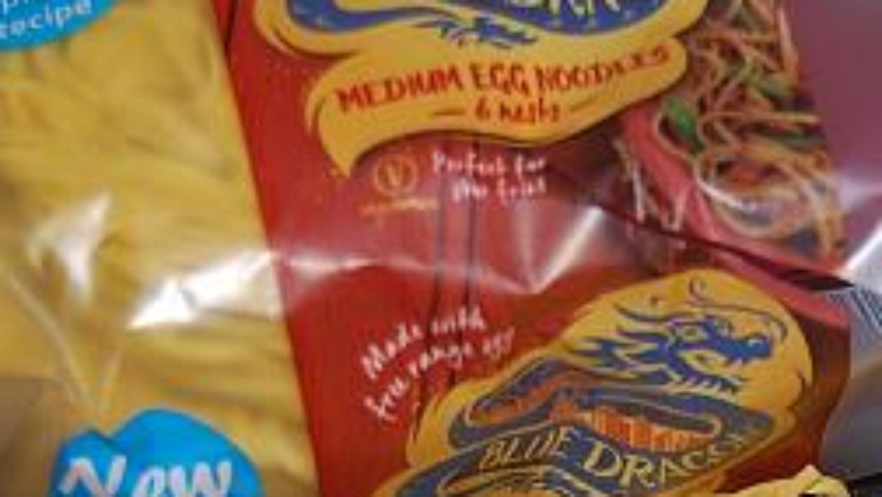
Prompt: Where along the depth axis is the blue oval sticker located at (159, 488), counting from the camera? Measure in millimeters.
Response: Approx. 619mm

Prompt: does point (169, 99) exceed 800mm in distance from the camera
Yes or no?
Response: No

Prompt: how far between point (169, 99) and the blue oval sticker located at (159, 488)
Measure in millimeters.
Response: Approx. 58mm

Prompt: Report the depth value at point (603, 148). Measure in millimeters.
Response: Approx. 629mm

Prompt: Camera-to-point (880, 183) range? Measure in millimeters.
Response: Approx. 650mm

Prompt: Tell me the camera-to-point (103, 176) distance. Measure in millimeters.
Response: Approx. 610mm

